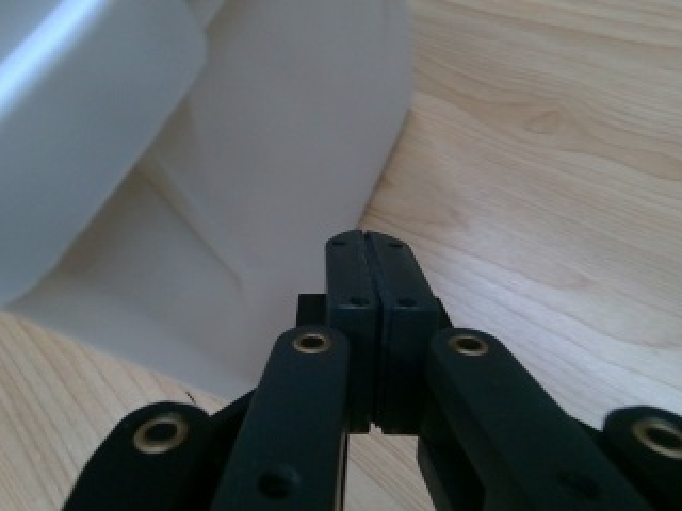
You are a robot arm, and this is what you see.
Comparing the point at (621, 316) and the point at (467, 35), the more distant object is the point at (467, 35).
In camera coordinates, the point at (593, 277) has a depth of 15.8 centimeters.
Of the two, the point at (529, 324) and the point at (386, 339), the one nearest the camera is the point at (386, 339).
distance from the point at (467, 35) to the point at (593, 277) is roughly 13.6 centimeters
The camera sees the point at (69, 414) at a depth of 17.8 centimeters.
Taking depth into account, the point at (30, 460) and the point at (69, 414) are 2.1 centimeters apart.
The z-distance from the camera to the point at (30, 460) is 17.2 centimeters.
